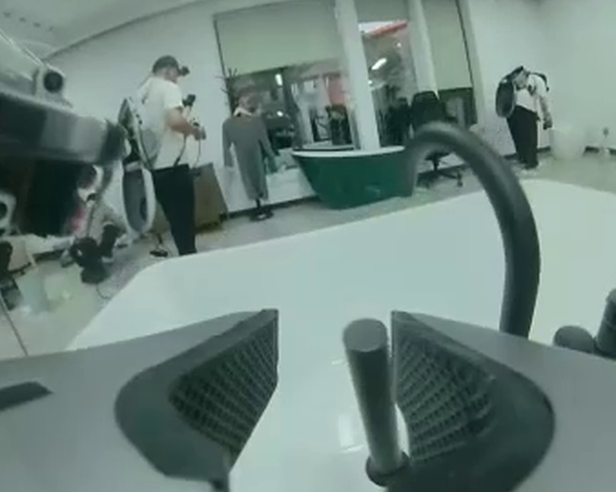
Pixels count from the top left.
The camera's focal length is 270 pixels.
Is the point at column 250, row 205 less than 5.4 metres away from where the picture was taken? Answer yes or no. Yes.
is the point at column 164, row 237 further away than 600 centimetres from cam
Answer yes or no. No.
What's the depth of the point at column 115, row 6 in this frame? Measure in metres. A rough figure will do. Somewhere near 1.94 metres.
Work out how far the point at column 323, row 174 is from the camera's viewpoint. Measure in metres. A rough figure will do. I'd say 2.84 metres.
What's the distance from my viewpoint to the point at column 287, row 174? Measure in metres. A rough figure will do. 3.21 metres or so.
